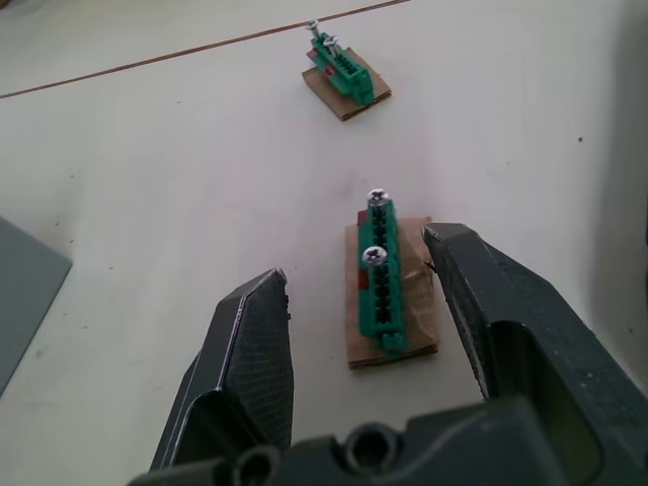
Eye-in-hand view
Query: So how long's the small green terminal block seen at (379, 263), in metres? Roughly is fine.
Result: 0.04 m.
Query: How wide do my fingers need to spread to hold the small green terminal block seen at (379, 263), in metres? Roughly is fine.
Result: 0.01 m.
